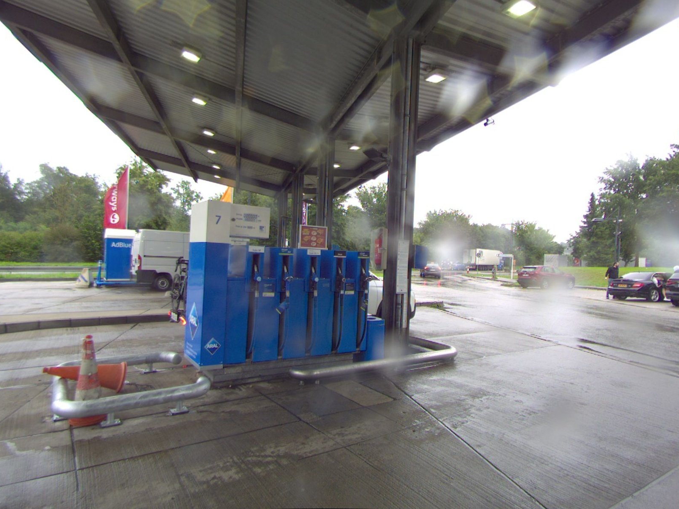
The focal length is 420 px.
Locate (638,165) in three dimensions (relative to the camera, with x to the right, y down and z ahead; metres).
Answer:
(35.00, -10.02, 50.15)

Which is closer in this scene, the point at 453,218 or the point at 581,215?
the point at 581,215

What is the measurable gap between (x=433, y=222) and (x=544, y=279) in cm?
4552

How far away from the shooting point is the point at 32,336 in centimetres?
696

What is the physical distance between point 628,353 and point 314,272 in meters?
5.60

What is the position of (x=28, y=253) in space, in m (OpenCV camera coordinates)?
(-27.91, -0.14, 36.66)

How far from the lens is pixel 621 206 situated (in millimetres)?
50273

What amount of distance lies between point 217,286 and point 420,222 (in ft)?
245

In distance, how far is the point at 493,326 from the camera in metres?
9.28

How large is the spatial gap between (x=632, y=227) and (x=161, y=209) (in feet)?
171

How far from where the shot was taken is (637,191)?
53253 mm

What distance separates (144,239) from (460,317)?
12.7 m

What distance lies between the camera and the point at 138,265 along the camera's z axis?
54.0 feet

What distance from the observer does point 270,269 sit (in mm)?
5145

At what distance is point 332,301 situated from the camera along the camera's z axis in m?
5.57

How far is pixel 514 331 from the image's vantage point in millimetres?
8661

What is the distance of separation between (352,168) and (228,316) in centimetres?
1549

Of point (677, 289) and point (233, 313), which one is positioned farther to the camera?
point (677, 289)

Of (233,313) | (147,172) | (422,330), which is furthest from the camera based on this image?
(147,172)

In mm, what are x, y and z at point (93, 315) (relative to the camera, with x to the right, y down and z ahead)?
(-5063, 1202, 8419)

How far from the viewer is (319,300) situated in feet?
17.8

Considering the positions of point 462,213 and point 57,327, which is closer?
point 57,327

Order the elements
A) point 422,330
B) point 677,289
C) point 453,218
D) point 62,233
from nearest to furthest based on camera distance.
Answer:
point 422,330
point 677,289
point 62,233
point 453,218
